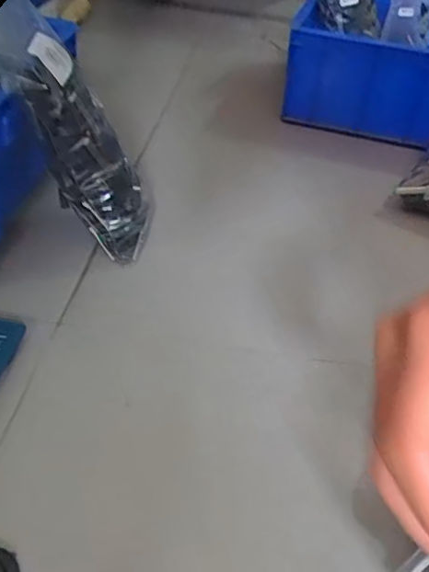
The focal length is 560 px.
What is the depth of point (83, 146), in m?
0.530
